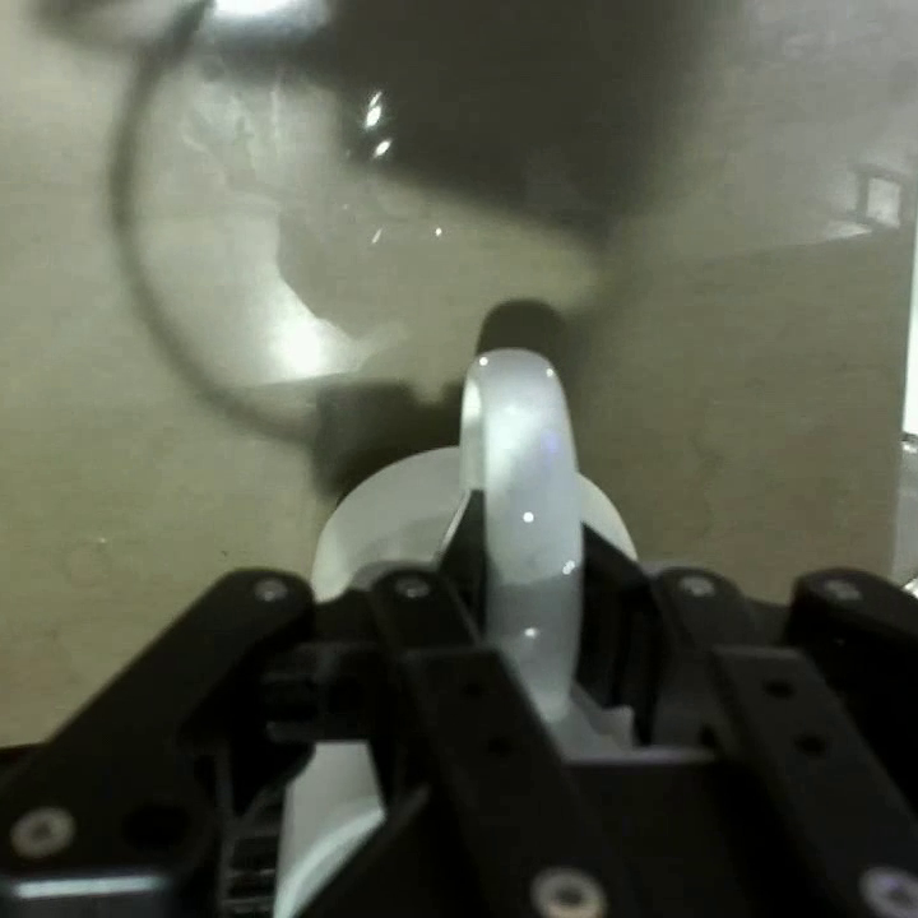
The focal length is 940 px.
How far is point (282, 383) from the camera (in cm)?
23.1
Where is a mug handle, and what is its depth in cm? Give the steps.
Location: (515, 409)
Edges: (485, 540), (580, 529)
Apparent size = √((580 − 485)² + (540 − 529)²) = 96 px
Real size ≈ 1.5 cm
Depth = focal length × real size ÷ apparent size = 940 × 1.5 ÷ 96 = 14.7 cm
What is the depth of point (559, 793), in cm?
7.9
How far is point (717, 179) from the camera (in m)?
0.208
